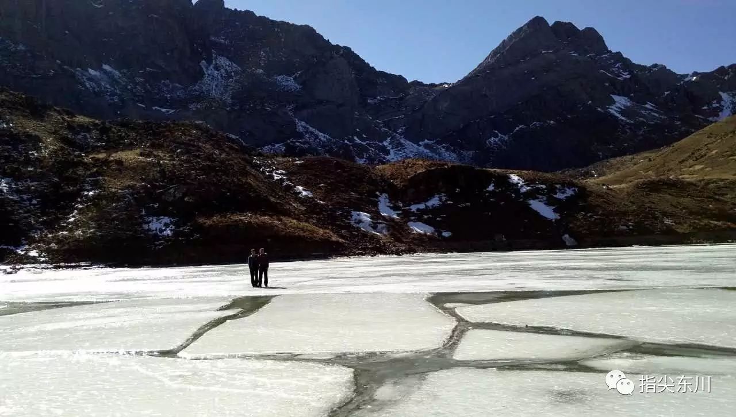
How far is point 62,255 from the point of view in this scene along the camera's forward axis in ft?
118

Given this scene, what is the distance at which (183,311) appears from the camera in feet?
39.4

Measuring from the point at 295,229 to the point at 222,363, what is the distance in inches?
1472

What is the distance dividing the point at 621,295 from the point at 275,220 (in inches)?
1416

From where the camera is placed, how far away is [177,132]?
57.9 metres

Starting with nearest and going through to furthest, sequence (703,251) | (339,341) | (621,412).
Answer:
1. (621,412)
2. (339,341)
3. (703,251)

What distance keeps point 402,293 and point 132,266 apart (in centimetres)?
2925

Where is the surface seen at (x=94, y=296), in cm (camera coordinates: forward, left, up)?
(1669, 932, -301)

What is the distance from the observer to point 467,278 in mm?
18422

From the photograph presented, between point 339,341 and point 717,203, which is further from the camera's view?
point 717,203

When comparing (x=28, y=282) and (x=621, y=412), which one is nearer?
(x=621, y=412)

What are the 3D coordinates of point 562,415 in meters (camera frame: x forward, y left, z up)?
(4.55, -1.81, -1.93)

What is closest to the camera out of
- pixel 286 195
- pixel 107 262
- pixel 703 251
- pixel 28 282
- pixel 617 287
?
pixel 617 287

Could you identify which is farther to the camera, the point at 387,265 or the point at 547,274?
the point at 387,265

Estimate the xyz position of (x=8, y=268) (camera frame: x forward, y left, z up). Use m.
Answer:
(32.47, 23.81, -3.98)

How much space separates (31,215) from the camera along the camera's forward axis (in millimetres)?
39469

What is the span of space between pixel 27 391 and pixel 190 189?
42246 mm

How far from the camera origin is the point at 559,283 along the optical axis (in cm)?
1559

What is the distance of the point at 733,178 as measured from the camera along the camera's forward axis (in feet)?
210

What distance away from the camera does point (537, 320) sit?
9.10 meters

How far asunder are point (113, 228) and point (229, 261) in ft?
32.0

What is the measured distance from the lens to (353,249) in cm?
4322

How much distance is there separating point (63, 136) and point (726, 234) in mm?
67437
